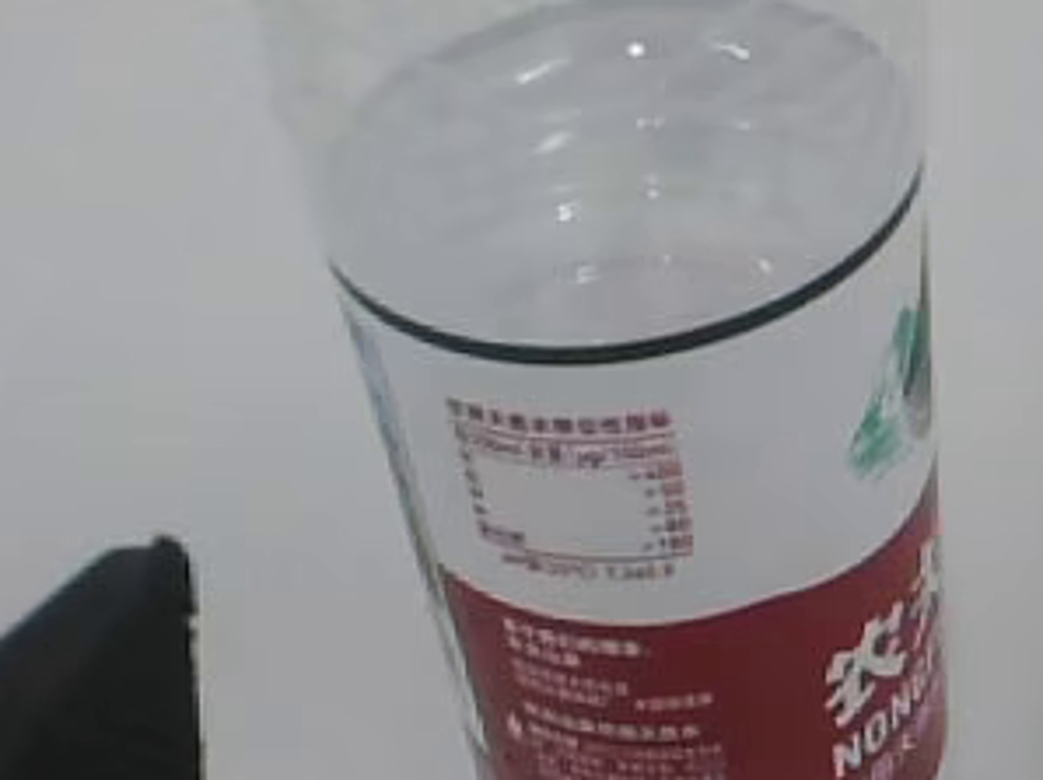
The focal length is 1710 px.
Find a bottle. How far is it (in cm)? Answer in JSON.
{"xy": [673, 652], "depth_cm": 17.9}
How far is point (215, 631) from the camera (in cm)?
30.0
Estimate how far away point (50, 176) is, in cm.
42.4
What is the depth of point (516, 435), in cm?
16.2
